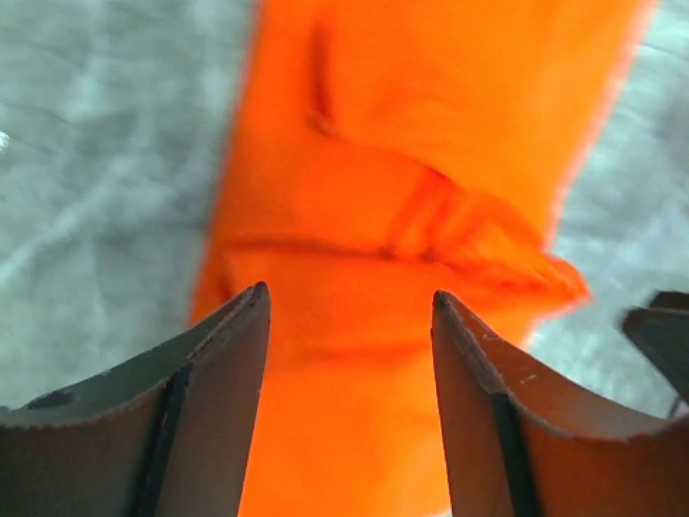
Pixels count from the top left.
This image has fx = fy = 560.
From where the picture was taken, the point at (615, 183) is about 34.6 cm away.
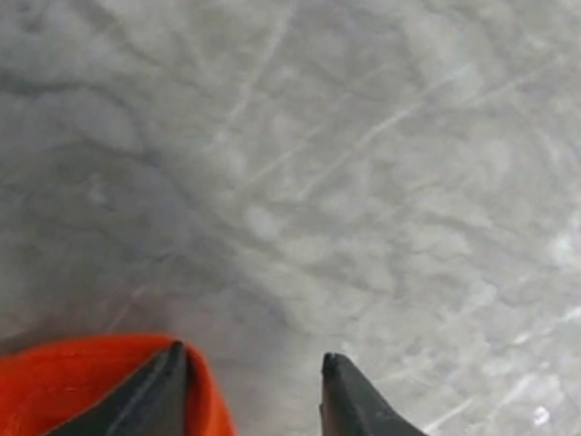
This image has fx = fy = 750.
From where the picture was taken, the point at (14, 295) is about 14.2 cm away.
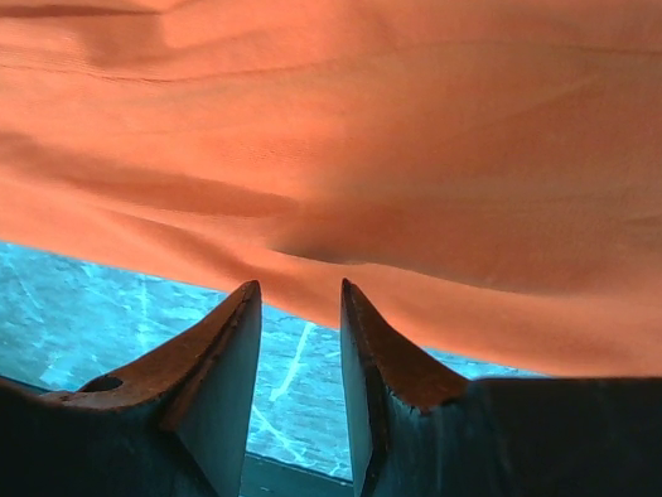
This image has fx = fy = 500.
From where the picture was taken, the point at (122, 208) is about 15.2 cm away.
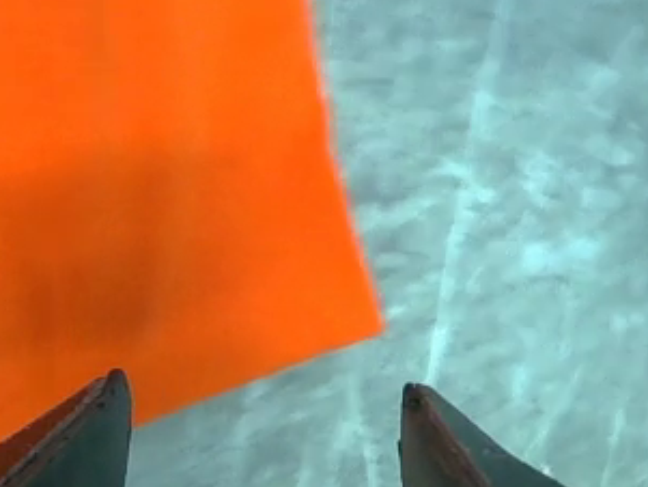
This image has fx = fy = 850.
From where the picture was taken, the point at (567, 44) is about 37.0 cm away.
